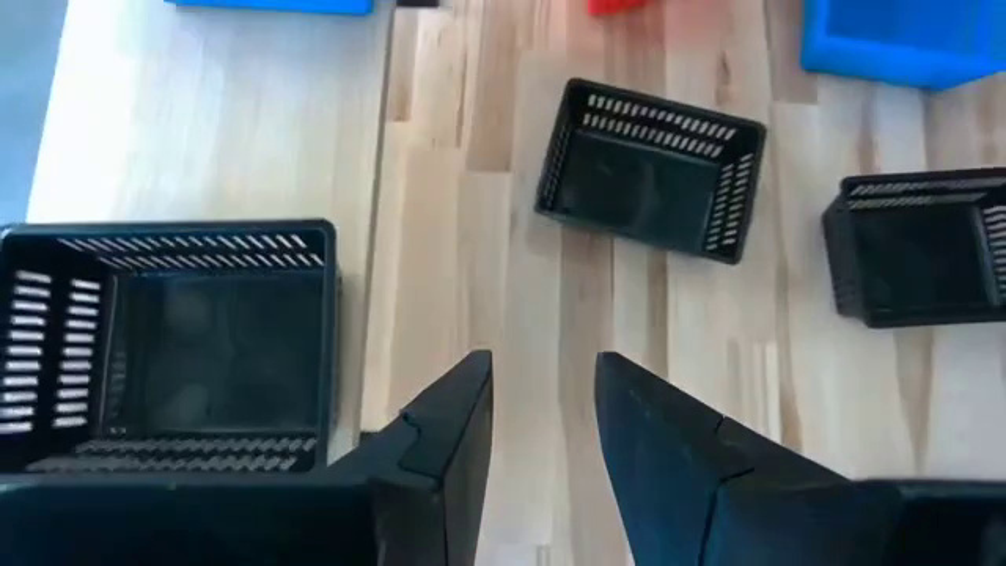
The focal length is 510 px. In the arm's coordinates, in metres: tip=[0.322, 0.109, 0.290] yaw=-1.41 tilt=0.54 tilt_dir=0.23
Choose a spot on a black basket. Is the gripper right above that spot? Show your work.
Black basket: at (168, 316)
Spot straight below the gripper: (536, 383)
Error right in the image ~ -0.195 m
Error up in the image ~ 0.033 m
Image right, in the arm's axes = (cos(yaw), sin(yaw)) = (cos(-1.41), sin(-1.41)) = (0.160, -0.987)
Image up, in the arm's axes = (-sin(yaw), cos(yaw)) = (0.987, 0.160)
Move = error right * image right + error up * image up = -0.195 * (0.160, -0.987) + 0.033 * (0.987, 0.160) = (0.001, 0.198) m
Target = tip + move = (0.322, 0.109) + (0.001, 0.198) = (0.323, 0.307) m
Distance to move = sqrt(0.001**2 + 0.198**2) = 0.198 m
Lined up (within 0.02 m)? 0.198 >= 0.02, so no
